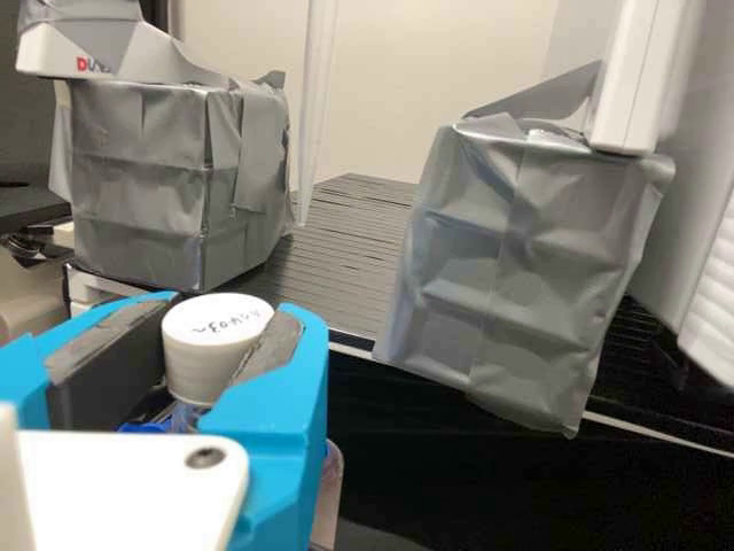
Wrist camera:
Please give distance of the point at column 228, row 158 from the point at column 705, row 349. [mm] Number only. 237
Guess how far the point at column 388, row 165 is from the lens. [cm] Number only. 76
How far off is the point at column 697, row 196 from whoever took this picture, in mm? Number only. 201
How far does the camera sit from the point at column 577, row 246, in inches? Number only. 7
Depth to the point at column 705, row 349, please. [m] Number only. 0.18
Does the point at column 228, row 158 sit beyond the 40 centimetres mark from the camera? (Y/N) N.
